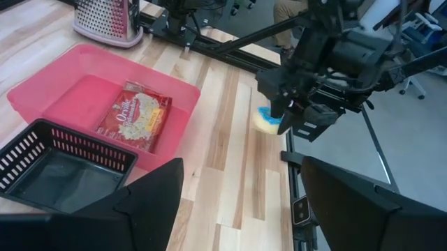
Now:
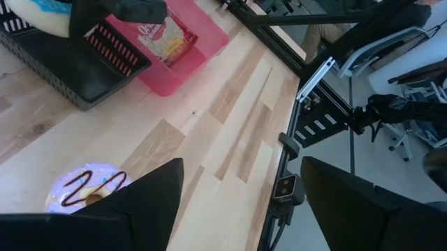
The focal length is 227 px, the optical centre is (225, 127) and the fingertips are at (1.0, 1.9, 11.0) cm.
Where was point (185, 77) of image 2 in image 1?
[175, 147]
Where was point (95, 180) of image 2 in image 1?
out of view
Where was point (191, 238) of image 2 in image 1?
out of view
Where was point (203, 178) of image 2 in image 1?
[223, 234]
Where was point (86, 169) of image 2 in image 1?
out of view
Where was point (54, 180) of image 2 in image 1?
out of view
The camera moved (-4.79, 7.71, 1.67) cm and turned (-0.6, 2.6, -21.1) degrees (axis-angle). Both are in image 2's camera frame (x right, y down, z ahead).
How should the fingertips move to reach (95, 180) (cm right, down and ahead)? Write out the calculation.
Same point in image 1: out of view, so can't triangulate
Estimated depth ≈ 23.7 cm
Right of the camera = (x - centre x) · depth / focal length = (95 - 225) · 23.7 / 227 = -13.6 cm
Down from the camera = (y - centre y) · depth / focal length = (180 - 127) · 23.7 / 227 = 5.5 cm
Offset = (right, down, depth) - fingertips = (-13.6, 5.5, 23.7) - (1.0, 1.9, 11.0) = (-14.6, 3.6, 12.7) cm
Between the fingers? no
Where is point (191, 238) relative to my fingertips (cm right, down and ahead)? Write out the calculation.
Same point in image 1: out of view, so can't triangulate
Estimated depth ≈ 29.5 cm
Right of the camera = (x - centre x) · depth / focal length = (191 - 225) · 29.5 / 227 = -4.4 cm
Down from the camera = (y - centre y) · depth / focal length = (238 - 127) · 29.5 / 227 = 14.4 cm
Offset = (right, down, depth) - fingertips = (-4.4, 14.4, 29.5) - (1.0, 1.9, 11.0) = (-5.4, 12.5, 18.5) cm
Between the fingers? no
